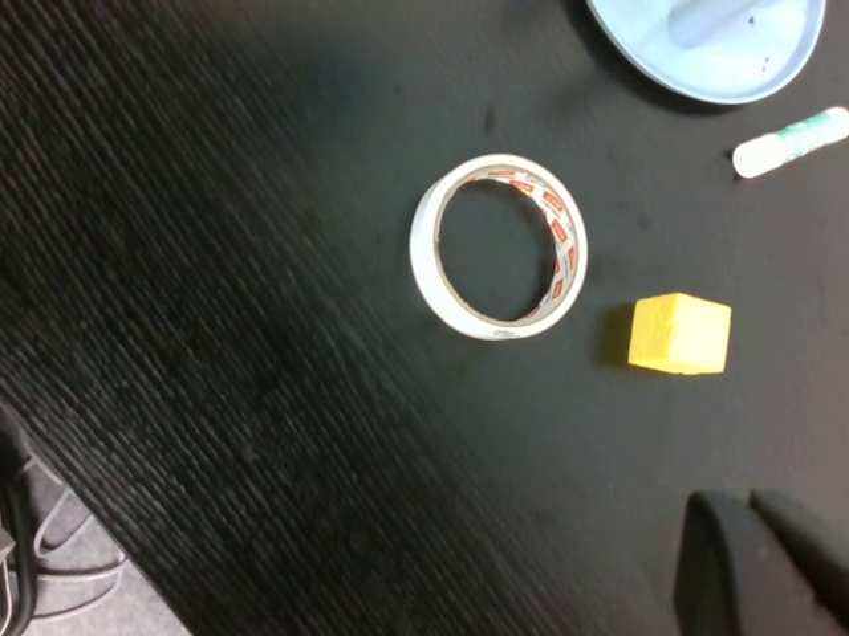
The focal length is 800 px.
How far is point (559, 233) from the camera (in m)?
0.462
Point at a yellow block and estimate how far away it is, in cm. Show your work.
Location: (679, 335)
Edge pixels: (674, 374), (685, 294)
Apparent span = √((685 − 674)² + (374 − 294)²) = 81 px
Actual span ≈ 4.8 cm
Distance = focal length × actual span ÷ apparent span = 800 × 4.8 ÷ 81 = 47.4 cm
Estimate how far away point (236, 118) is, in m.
0.401
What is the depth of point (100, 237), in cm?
37.3
